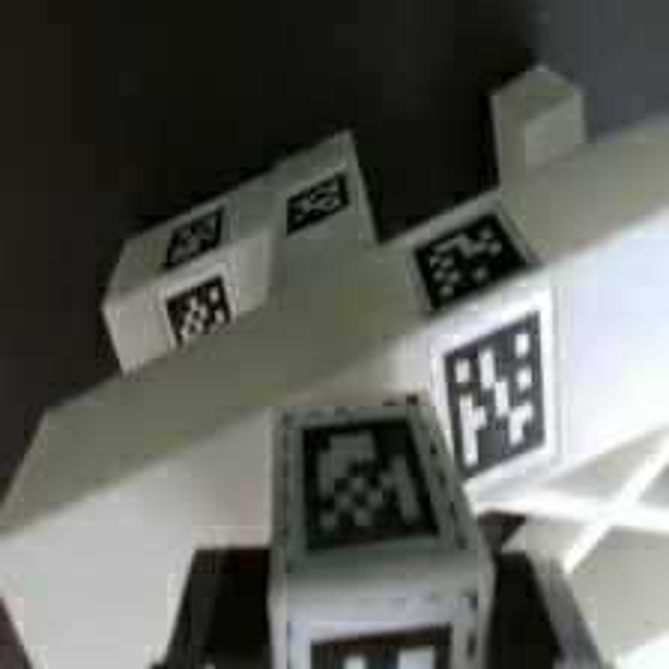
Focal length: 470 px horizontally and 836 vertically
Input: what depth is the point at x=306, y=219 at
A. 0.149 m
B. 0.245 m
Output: A
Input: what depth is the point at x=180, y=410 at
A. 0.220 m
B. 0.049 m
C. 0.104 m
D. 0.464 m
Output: C
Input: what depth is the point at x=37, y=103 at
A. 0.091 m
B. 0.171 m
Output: B
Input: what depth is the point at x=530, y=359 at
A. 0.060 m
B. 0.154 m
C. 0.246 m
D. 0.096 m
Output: D
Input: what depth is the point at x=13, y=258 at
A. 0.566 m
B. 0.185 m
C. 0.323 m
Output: B
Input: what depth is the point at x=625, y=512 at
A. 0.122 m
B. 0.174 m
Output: A
